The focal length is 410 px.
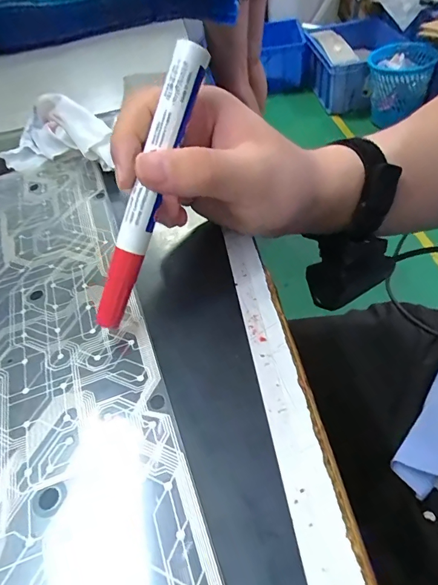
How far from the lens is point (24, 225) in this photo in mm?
302

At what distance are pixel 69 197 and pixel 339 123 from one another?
2339mm

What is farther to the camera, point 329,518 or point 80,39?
point 80,39

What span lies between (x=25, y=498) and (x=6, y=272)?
0.151 meters

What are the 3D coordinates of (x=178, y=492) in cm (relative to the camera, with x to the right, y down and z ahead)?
(-1.7, 8.2, 16.8)

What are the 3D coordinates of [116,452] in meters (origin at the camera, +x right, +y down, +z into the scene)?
(-0.046, 0.071, 0.182)

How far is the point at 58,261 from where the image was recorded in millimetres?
271

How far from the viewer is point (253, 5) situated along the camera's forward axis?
134.2cm

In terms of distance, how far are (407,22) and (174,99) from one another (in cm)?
241.5

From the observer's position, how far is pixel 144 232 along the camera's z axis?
0.196m

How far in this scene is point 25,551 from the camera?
0.159 metres

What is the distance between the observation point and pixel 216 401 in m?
0.192

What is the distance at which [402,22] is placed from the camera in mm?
2037

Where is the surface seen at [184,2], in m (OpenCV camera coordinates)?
(-0.052, -0.442, 0.621)

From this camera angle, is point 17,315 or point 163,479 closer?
point 163,479

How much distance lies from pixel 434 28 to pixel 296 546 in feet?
8.112

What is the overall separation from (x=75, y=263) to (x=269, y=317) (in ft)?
0.441

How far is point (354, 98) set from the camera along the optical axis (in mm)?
2327

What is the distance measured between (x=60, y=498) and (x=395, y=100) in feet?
7.551

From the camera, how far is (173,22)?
2.133ft

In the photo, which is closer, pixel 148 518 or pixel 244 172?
pixel 148 518

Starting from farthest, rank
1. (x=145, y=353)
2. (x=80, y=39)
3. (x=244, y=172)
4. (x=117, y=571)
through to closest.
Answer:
(x=80, y=39)
(x=145, y=353)
(x=244, y=172)
(x=117, y=571)

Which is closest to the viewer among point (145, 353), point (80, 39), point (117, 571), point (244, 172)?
point (117, 571)
